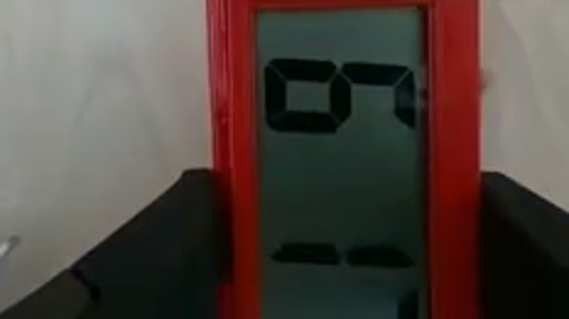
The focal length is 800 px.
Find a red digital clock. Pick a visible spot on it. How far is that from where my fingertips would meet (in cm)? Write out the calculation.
Where the fingertips would meet: at (341, 205), depth: about 11.0 cm
Red digital clock: at (344, 20), depth: about 10.0 cm
Forward = object depth - fingertip depth = 10.0 - 11.0 = -1.0 cm
Right of the fingertips: about 0.0 cm
Down from the fingertips: about -2.5 cm
Distance = sqrt(forward^2 + right^2 + down^2) = sqrt((-1.0)^2 + 0.0^2 + (-2.5)^2) = 2.7 cm
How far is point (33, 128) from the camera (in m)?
0.146
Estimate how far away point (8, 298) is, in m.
0.143
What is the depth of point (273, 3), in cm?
10.0
